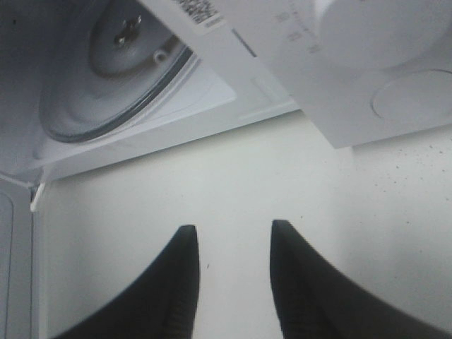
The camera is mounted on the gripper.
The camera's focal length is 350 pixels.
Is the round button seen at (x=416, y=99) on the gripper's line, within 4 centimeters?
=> No
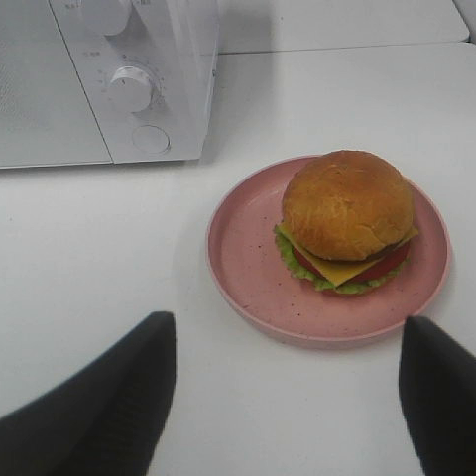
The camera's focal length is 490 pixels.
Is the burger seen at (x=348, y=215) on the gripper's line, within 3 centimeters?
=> No
